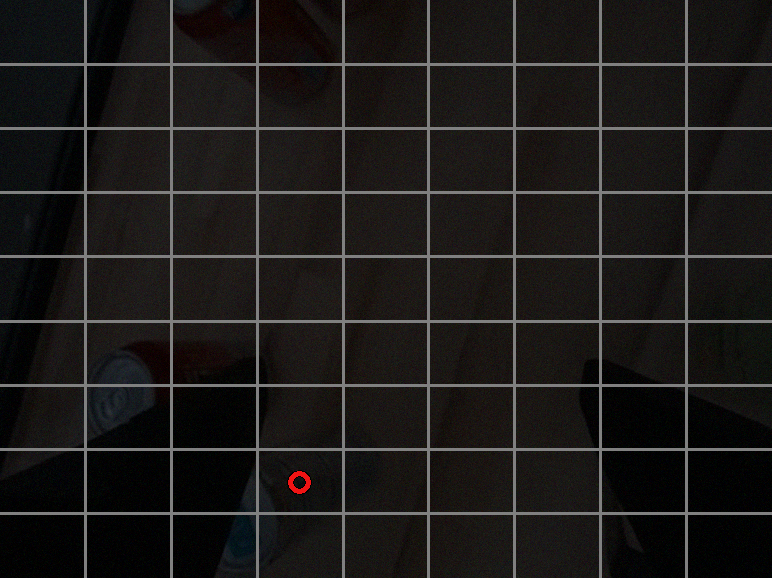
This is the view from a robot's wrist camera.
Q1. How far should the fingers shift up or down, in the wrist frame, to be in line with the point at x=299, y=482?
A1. 12.6 cm down

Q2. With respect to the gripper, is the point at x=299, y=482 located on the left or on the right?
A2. Left

